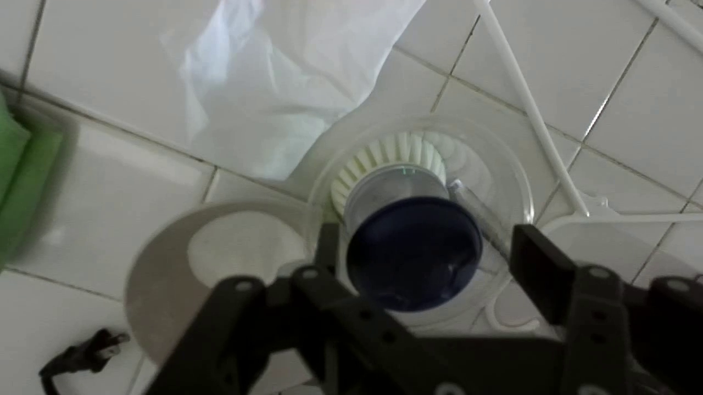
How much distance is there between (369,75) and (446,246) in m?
0.11

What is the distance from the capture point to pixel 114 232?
25.6cm

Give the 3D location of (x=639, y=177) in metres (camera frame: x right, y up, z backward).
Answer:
(0.211, 0.015, -0.297)

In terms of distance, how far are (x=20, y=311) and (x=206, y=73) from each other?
213mm

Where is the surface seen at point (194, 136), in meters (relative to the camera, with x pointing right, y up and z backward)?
(-0.072, 0.028, -0.183)

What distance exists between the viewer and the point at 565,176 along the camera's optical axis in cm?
28.2

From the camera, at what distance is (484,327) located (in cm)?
31.9

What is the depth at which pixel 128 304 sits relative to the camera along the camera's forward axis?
0.678ft

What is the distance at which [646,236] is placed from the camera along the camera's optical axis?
12.41 inches

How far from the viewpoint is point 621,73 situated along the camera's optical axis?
0.885ft

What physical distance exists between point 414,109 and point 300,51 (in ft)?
0.26

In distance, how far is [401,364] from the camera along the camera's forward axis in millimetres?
77

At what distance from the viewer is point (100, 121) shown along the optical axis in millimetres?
234

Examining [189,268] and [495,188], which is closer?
[189,268]

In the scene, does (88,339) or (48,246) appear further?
(88,339)

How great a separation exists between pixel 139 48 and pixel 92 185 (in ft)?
0.29
